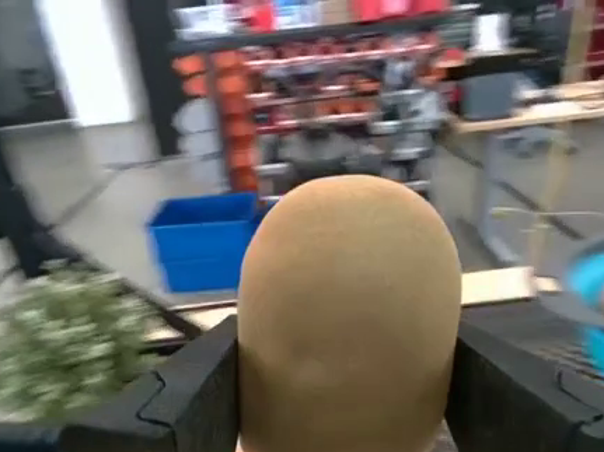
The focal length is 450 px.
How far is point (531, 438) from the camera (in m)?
0.066
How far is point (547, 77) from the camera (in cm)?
246.0
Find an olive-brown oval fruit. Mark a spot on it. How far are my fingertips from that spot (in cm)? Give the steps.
Where the fingertips would meet: at (335, 332), depth: about 10.9 cm
Olive-brown oval fruit: at (349, 322), depth: about 8.1 cm
Ahead = object depth - fingertip depth = 8.1 - 10.9 = -2.8 cm
Right of the fingertips: about 0.0 cm
Down from the fingertips: about -0.6 cm
Straight-line distance = sqrt(ahead^2 + right^2 + down^2) = sqrt((-2.8)^2 + 0.0^2 + (-0.6)^2) = 2.9 cm
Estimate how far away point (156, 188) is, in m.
3.550
